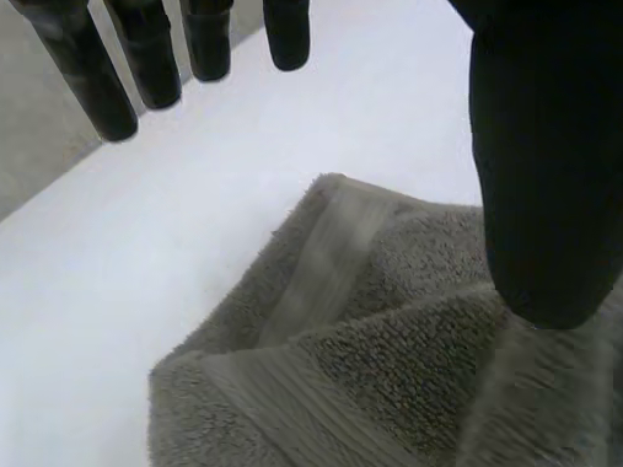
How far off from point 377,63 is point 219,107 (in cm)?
18.9

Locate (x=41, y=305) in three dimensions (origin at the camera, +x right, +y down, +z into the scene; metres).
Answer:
(-0.253, 0.067, 0.443)

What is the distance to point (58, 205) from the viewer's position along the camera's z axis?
1.850 feet

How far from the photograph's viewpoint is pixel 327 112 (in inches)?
17.26

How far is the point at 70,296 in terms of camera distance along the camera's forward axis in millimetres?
430

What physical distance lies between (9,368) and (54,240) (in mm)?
157

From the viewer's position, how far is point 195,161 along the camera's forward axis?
48.5 centimetres

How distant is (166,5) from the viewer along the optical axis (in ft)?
1.900

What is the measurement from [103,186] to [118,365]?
26.7 centimetres

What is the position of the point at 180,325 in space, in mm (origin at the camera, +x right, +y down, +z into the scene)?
(-94, 66, 343)

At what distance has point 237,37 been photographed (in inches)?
25.08

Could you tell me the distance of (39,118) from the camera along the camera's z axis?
58.1 cm

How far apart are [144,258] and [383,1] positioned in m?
0.382

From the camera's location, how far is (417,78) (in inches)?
16.37

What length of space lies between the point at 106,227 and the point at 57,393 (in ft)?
0.585

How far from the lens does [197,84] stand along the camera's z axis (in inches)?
24.14

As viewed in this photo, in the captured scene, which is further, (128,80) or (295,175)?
(128,80)

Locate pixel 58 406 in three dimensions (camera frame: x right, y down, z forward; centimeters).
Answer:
(-18.6, 12.7, 34.7)

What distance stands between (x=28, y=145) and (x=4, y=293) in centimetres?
20.3
